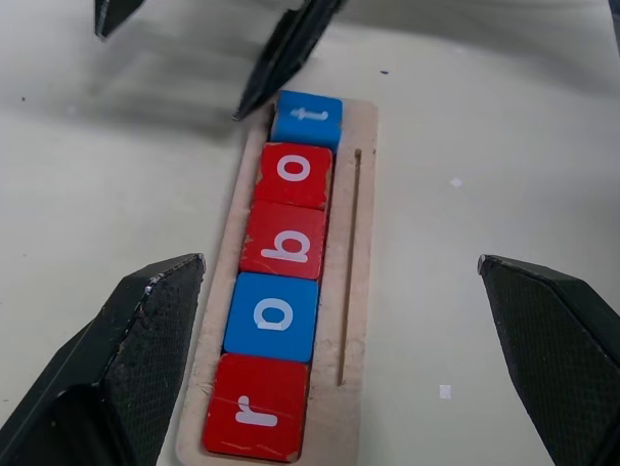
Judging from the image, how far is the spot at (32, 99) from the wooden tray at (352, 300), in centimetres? My estimate is 18.3 cm.
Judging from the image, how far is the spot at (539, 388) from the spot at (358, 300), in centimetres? My estimate is 8.5 cm.
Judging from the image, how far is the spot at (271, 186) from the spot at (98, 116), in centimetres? My estimate is 9.7 cm.
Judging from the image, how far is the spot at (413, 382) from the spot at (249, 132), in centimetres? My estimate is 13.2 cm.
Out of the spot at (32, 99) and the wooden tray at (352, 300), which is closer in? The closer one is the wooden tray at (352, 300).
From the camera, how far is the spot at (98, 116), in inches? It's about 7.7 in away.
